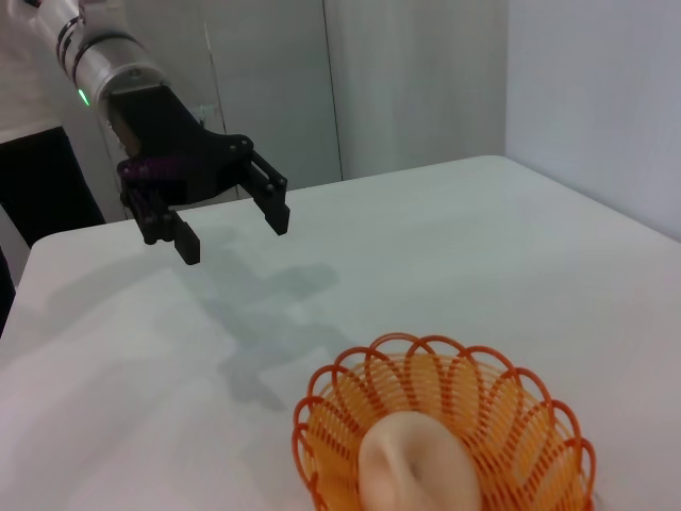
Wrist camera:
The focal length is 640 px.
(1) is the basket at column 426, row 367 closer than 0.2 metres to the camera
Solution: No
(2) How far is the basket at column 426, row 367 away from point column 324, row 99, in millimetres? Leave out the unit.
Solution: 1427
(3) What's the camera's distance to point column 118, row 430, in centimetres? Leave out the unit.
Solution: 40.4
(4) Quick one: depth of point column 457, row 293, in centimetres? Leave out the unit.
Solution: 53.1
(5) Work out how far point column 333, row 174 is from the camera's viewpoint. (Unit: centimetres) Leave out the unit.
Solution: 182.3
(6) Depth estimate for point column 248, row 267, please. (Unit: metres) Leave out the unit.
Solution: 0.596
